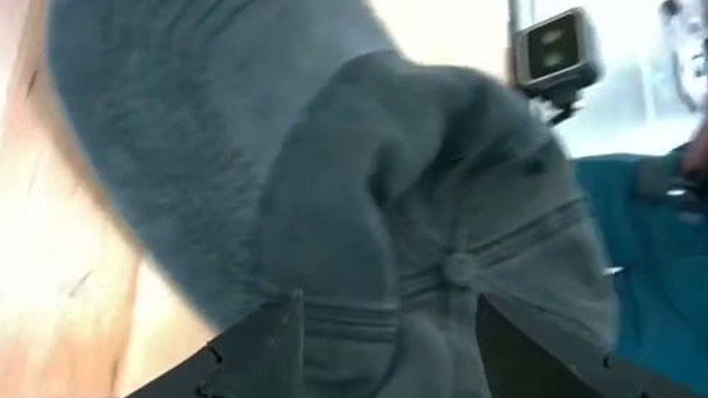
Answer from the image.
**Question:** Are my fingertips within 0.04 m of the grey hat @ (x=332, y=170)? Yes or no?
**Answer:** No.

